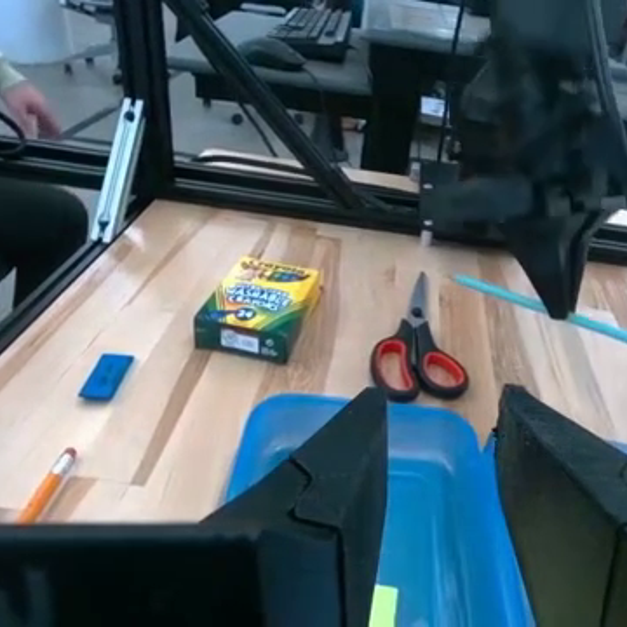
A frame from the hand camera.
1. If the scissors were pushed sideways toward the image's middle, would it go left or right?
left
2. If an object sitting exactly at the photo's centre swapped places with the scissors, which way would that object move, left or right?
right
